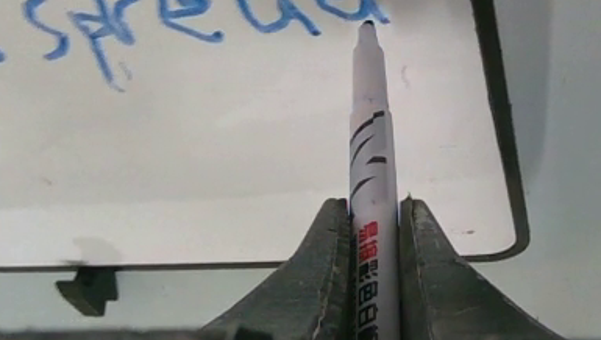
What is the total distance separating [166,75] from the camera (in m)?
0.224

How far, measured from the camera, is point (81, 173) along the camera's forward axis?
0.288 m

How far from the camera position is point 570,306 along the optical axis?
303 millimetres

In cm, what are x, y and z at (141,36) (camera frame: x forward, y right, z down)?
(21.0, -4.8, -4.1)

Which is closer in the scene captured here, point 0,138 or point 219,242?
point 0,138

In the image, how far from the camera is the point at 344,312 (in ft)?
0.274

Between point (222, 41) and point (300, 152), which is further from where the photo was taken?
point (300, 152)

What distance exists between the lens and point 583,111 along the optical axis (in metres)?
0.290

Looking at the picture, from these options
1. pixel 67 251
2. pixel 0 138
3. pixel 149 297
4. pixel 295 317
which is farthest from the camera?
pixel 149 297

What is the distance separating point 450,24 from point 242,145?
0.099 metres

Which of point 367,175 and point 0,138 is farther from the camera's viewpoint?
point 0,138

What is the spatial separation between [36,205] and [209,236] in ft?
0.256

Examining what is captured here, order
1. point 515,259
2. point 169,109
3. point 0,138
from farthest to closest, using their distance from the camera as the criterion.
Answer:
point 515,259 > point 0,138 > point 169,109

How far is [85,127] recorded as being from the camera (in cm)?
25.9

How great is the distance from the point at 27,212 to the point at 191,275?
8.9 centimetres

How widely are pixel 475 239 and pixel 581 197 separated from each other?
56 millimetres

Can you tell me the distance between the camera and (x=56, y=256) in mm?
363

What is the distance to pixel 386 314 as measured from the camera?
0.096m

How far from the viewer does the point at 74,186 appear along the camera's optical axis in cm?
29.9

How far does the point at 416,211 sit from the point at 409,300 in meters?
0.041

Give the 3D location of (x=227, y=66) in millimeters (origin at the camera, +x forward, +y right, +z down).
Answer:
(216, -23, -33)

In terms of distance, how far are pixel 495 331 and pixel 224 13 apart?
143 mm

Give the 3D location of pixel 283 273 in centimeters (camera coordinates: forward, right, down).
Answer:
(9.8, -0.2, 1.5)
